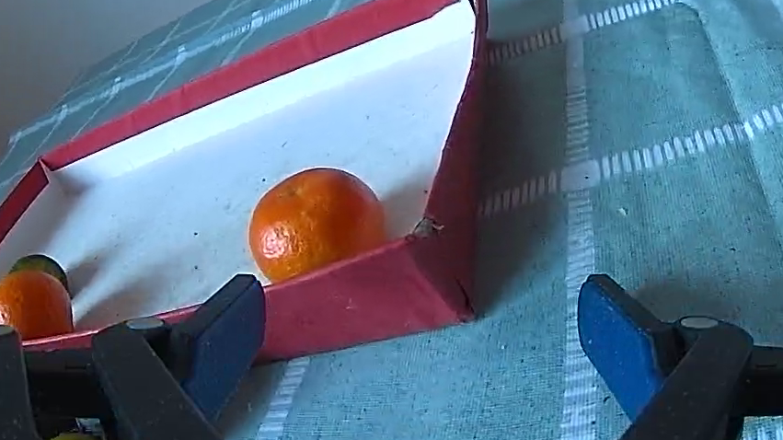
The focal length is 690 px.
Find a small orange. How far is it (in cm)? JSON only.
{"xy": [319, 217], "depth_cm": 21.1}
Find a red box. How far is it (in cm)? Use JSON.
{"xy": [141, 205], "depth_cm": 35.7}
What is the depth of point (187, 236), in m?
0.31
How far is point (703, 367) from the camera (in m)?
0.08
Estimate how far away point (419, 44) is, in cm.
34.5
